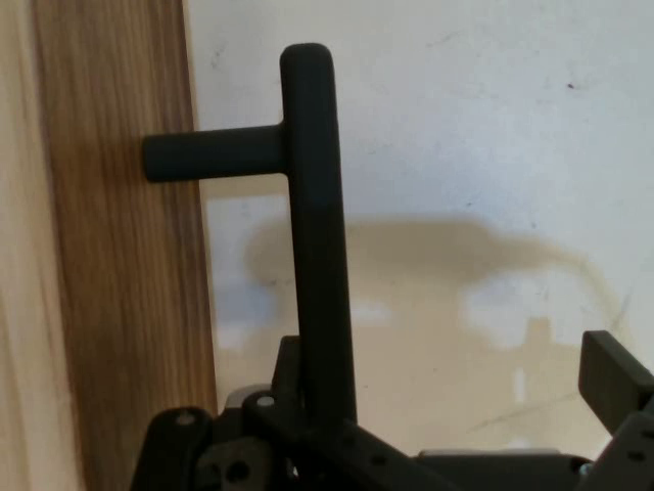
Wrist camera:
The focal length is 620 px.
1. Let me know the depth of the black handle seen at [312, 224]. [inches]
6.1 in
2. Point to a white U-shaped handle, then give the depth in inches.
White U-shaped handle not visible
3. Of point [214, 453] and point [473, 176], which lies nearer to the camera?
Point [214, 453]
